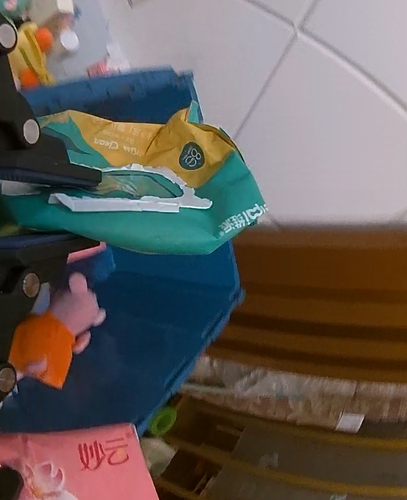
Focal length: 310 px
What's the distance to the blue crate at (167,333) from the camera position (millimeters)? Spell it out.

five hundred six millimetres

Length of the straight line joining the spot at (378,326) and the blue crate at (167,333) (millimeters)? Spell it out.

four hundred ninety-one millimetres

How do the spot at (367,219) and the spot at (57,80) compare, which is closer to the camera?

the spot at (57,80)

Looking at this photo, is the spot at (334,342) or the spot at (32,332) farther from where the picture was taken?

the spot at (334,342)

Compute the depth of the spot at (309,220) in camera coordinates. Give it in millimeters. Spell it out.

seven hundred forty-one millimetres

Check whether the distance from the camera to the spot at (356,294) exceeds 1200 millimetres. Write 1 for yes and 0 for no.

0

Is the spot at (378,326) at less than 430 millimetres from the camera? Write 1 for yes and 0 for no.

0

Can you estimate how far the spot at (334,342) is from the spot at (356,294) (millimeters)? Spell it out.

one hundred sixty-four millimetres

